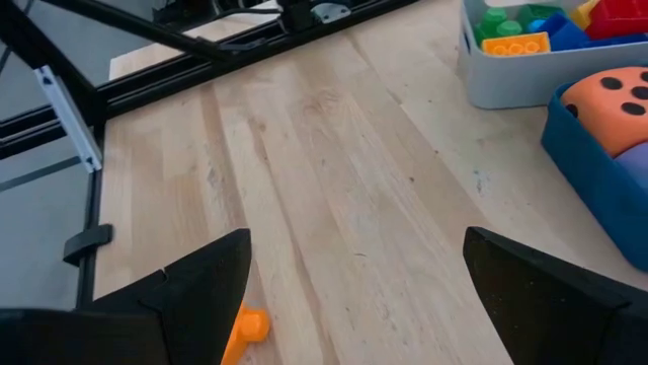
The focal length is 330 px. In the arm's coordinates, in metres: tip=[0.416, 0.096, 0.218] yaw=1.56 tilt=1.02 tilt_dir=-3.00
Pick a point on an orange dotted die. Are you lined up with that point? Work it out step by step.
Orange dotted die: pixel (605, 99)
Spot straight below the gripper: (398, 352)
Gap right in the picture ≈ 0.208 m
Gap up in the picture ≈ 0.177 m
Picture right, in the arm's axes = (cos(yaw), sin(yaw)) = (cos(1.56), sin(1.56)) = (0.011, 1.000)
Picture up, in the arm's axes = (-sin(yaw), cos(yaw)) = (-1.000, 0.011)
Move = gap right · picture right + gap up · picture up = 0.208 · (0.011, 1.000) + 0.177 · (-1.000, 0.011) = (-0.175, 0.210) m
Target = tip + move = (0.416, 0.096) + (-0.175, 0.210) = (0.241, 0.306) m
Distance to move = √((-0.175)² + 0.210²) = 0.273 m
Lined up (within 0.02 m)? 0.273 ≥ 0.02, so no
